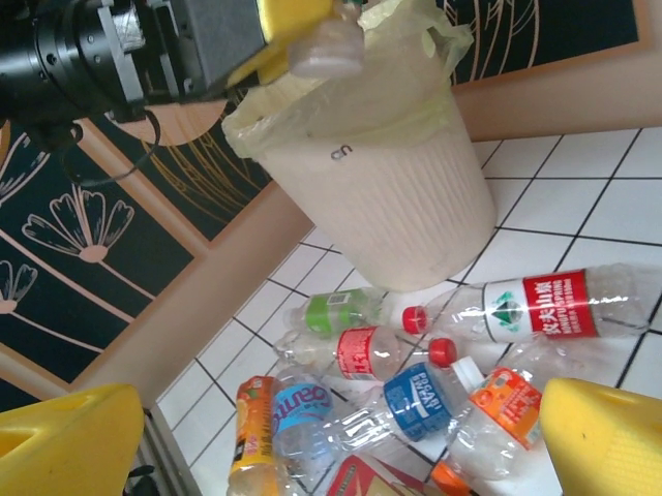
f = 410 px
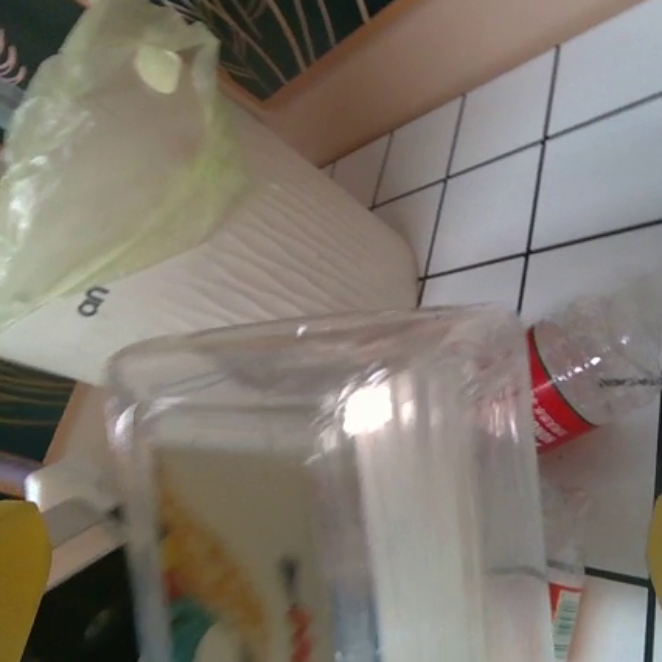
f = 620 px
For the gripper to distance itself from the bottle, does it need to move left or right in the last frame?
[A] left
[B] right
A

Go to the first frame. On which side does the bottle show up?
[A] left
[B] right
B

